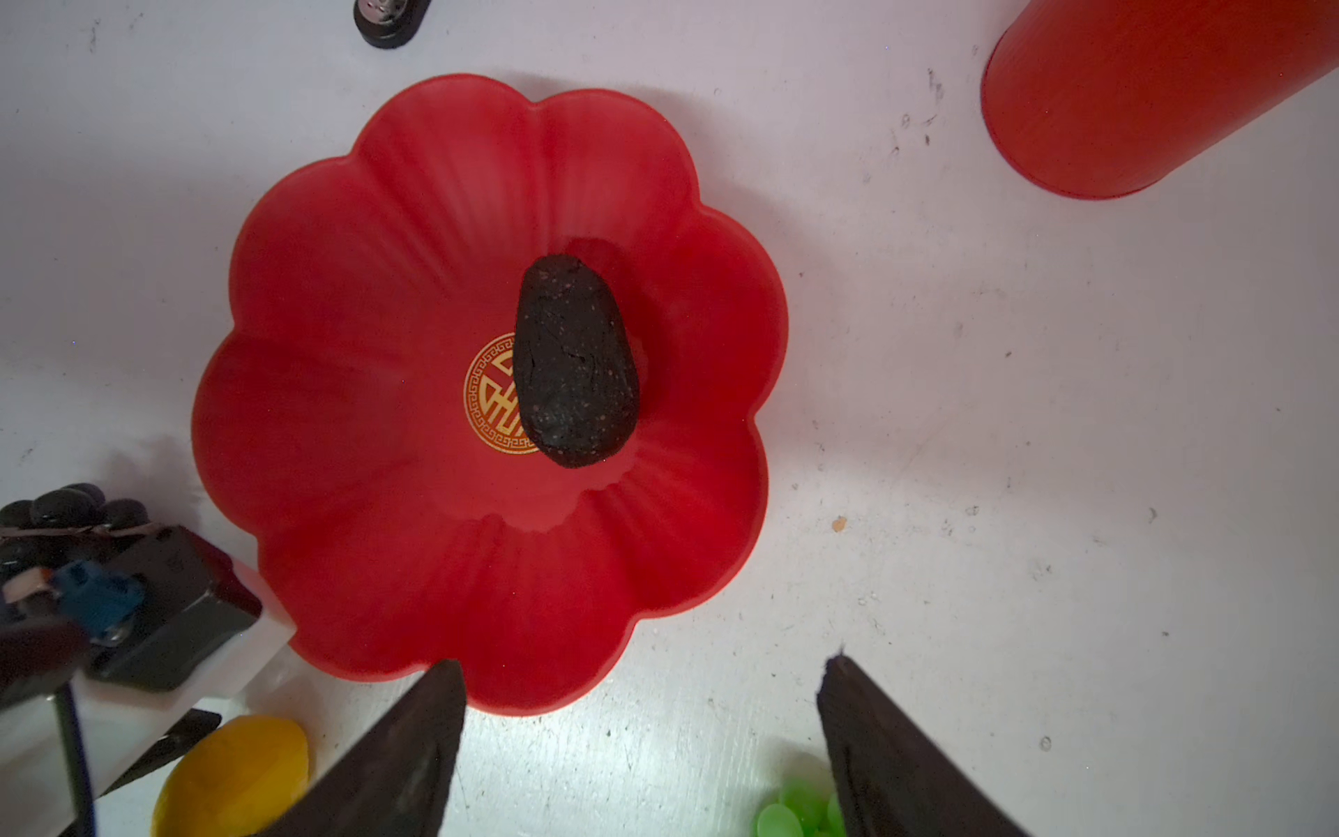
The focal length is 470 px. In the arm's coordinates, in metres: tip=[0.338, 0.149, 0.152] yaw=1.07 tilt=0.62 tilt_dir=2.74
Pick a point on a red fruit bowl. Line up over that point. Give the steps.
Red fruit bowl: pixel (439, 547)
Where the gripper would land: (657, 588)
Offset right in the image: about -0.106 m
Offset up in the image: about 0.011 m
Image right, in the arm's axes = (cos(yaw), sin(yaw)) = (cos(1.07), sin(1.07)) = (0.480, 0.877)
Image up, in the arm's axes = (-sin(yaw), cos(yaw)) = (-0.877, 0.480)
Move = offset right * image right + offset up * image up = -0.106 * (0.480, 0.877) + 0.011 * (-0.877, 0.480) = (-0.061, -0.088) m
Target = tip + move = (0.338, 0.149) + (-0.061, -0.088) = (0.277, 0.061) m
Length of the move = sqrt((-0.061)^2 + (-0.088)^2) = 0.107 m
Lined up to begin with (within 0.02 m)? 0.107 >= 0.02, so no
